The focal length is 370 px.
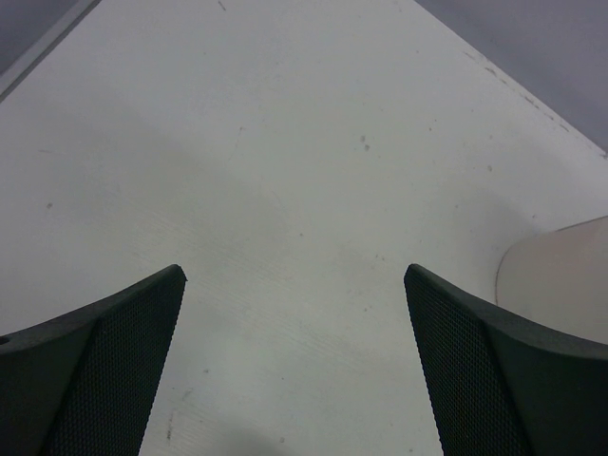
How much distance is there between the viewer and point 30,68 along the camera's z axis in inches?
12.78

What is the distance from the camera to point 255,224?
1.174ft

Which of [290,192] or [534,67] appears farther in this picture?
[534,67]

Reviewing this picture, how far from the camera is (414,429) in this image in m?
0.368

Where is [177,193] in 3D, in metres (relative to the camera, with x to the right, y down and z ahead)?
(-0.122, -0.035, 0.340)

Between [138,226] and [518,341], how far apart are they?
316 mm

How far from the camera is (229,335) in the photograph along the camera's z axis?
329 millimetres

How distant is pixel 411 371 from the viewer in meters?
0.380

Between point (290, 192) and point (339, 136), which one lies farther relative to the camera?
point (339, 136)

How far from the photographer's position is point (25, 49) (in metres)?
0.327

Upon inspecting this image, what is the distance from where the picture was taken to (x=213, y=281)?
0.334 m

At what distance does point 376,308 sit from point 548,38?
43.8cm

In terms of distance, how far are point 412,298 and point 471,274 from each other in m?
0.333

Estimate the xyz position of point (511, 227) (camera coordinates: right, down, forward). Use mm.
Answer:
(256, -4, 467)

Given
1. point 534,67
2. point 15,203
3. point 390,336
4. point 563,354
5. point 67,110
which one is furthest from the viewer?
point 534,67

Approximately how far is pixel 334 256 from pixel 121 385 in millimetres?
290

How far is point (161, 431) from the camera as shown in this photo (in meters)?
0.296

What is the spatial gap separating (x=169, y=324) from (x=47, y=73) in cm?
31.9

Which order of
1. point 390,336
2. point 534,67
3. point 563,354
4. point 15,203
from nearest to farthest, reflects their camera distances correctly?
point 563,354, point 15,203, point 390,336, point 534,67

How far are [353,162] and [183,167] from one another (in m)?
0.179

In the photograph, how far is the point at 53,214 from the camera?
30.4 centimetres

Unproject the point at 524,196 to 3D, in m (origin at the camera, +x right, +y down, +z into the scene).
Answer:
(0.285, -0.046, 0.487)

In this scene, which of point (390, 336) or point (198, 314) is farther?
point (390, 336)
